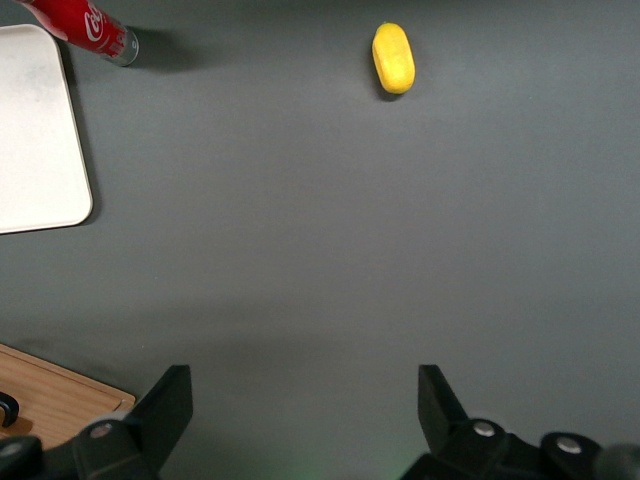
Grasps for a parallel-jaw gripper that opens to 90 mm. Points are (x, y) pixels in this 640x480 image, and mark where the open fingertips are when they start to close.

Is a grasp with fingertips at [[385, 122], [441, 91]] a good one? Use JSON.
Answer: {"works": false, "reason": "misses"}

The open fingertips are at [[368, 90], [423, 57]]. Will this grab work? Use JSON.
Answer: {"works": true}

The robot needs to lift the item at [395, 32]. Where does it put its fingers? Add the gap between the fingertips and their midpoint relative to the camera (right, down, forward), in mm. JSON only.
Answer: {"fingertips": [[367, 67], [414, 53]], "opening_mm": 65, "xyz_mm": [88, -237, 505]}

